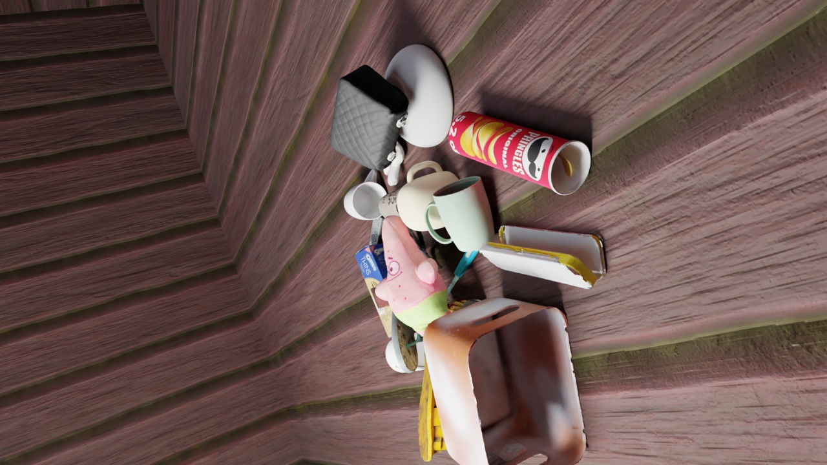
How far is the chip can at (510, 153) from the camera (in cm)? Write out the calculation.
Edge pixels: (448, 135), (588, 173)
Real size across the view ≈ 20.2 cm
Size in pixels = sqrt((588 - 448)^2 + (173 - 135)^2) = 145 px
Focal length ≈ 590 px
Distance = focal length * real size / size in pixels = 590 * 20.2 / 145 = 82.2 cm
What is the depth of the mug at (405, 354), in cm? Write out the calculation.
Edge pixels: (385, 355), (425, 355)
Real size across the view ≈ 8.7 cm
Size in pixels = 425 - 385 = 40 px
Distance = focal length * real size / size in pixels = 590 * 8.7 / 40 = 128.3 cm
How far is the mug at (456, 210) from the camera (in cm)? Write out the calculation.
Edge pixels: (466, 177), (466, 253)
Real size across the view ≈ 12.3 cm
Size in pixels = 253 - 177 = 76 px
Distance = focal length * real size / size in pixels = 590 * 12.3 / 76 = 95.5 cm
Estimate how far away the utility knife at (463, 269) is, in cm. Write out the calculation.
Edge pixels: (476, 250), (447, 295)
Real size across the view ≈ 9.8 cm
Size in pixels = sqrt((476 - 447)^2 + (295 - 250)^2) = 54 px
Distance = focal length * real size / size in pixels = 590 * 9.8 / 54 = 107.1 cm
